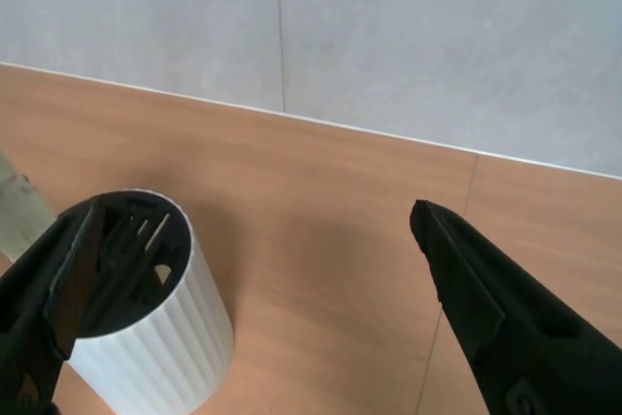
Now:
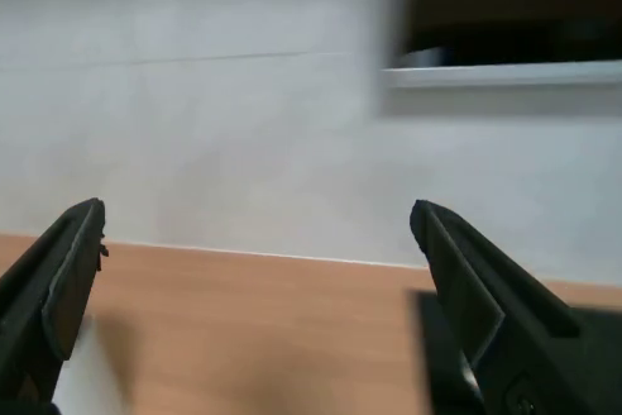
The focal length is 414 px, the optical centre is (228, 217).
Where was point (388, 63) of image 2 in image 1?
out of view
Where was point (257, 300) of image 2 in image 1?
[403, 209]
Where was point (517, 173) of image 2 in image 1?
out of view
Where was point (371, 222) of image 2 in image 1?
[608, 117]
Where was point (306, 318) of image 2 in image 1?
hidden
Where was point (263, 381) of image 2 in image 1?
[407, 327]
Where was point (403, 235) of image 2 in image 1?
out of view
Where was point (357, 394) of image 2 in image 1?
hidden
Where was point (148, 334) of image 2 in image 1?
[259, 235]
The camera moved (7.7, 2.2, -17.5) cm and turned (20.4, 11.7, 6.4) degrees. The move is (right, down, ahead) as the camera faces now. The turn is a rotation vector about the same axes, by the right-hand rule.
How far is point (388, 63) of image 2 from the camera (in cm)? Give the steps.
Match in image 1: out of view, so can't triangulate
Depth ~ 63.5 cm
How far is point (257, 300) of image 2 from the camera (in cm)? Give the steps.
Match in image 1: (403, 209)
Lens distortion: small
With the camera's turn undone = (403, 209) rotated by (-20.4, -11.7, -6.4) degrees = (322, 343)
Disparity in x = 322 - 257 = 65 px
Pixels from centre = 322 - 228 = 94 px
Depth = (focal length * move right - pixels from centre * move ahead) / disparity = (414 * 7.7 - 94 * (-17.5)) / 65 = (3187.8 - (-1645)) / 65 = 4832.8 / 65 = 74.4 cm
